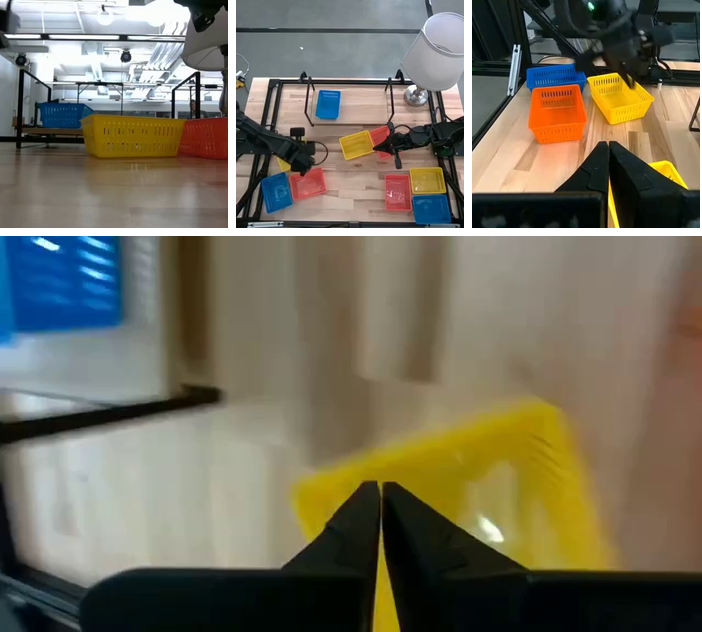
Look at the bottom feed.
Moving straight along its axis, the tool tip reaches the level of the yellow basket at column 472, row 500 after 7.3 centimeters.
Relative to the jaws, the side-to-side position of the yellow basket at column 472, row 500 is 5.4 centimeters right.
